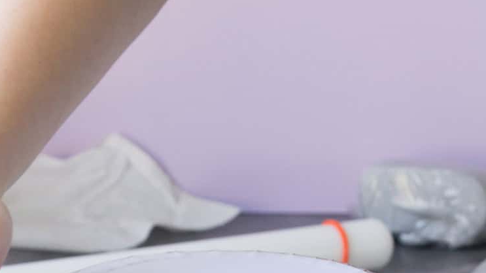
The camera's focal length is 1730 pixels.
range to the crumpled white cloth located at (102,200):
1.56m
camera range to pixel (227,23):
1.58m
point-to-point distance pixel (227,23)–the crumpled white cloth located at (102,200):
0.20m
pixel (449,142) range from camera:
1.58m
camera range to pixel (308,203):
1.62m
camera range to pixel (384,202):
1.48m
